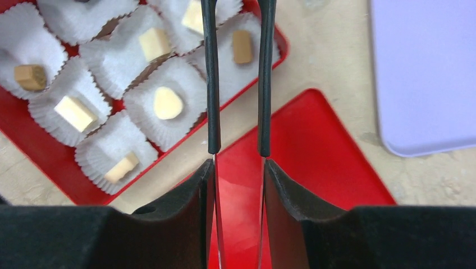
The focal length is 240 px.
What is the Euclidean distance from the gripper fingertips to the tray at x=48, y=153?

21.0 centimeters

